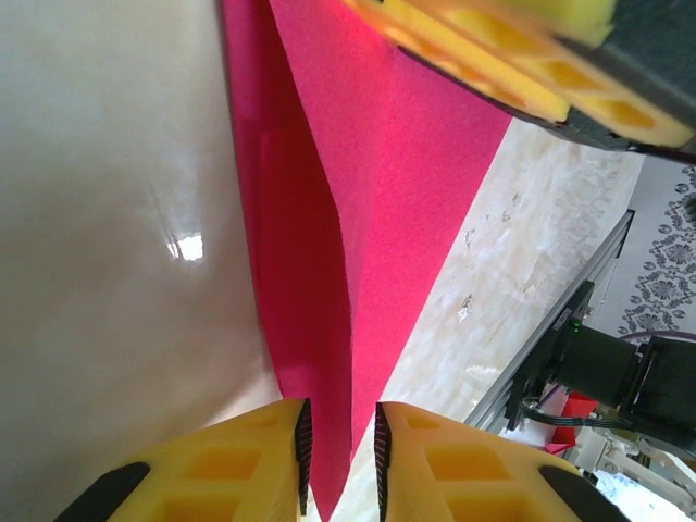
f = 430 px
In the gripper frame, what is the left/right and up/down move toward the pink sheet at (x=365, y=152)?
Answer: right 0.5 centimeters, up 5.2 centimeters
Along the viewing direction, how far away is the pink sheet?
Answer: 9.7 centimeters
